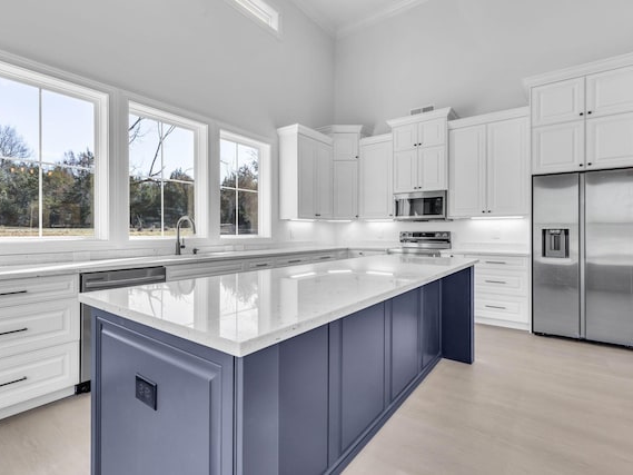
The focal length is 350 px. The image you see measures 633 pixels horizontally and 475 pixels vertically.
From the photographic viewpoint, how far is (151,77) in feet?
11.0

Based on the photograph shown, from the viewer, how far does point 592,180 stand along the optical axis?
11.4ft

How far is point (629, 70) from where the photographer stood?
3.32m

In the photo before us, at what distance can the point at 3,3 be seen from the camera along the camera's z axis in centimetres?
244

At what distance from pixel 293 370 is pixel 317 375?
17cm

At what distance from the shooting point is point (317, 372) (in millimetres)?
1362

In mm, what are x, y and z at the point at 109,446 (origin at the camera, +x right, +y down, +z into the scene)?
(-752, 759, 1245)

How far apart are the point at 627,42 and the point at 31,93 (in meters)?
5.88

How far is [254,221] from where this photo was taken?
4732 millimetres

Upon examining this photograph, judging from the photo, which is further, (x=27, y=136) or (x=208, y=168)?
(x=208, y=168)

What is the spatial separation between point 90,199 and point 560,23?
5.60 metres

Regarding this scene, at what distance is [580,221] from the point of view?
3527mm

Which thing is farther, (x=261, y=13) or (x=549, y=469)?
(x=261, y=13)

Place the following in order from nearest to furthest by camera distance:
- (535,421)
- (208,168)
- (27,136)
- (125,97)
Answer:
(535,421), (27,136), (125,97), (208,168)

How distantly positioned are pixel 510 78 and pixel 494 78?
193 mm

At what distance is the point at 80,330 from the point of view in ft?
7.59

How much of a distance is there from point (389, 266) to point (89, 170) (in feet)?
8.82

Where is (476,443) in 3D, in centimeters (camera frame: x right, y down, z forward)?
(86, 110, 187)

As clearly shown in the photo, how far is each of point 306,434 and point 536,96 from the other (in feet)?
13.6

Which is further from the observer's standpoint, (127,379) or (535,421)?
(535,421)

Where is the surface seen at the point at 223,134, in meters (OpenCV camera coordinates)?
(-1.14, -1.26, 4.18)

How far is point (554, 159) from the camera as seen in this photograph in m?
3.69

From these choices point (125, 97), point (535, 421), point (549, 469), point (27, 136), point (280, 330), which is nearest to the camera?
point (280, 330)
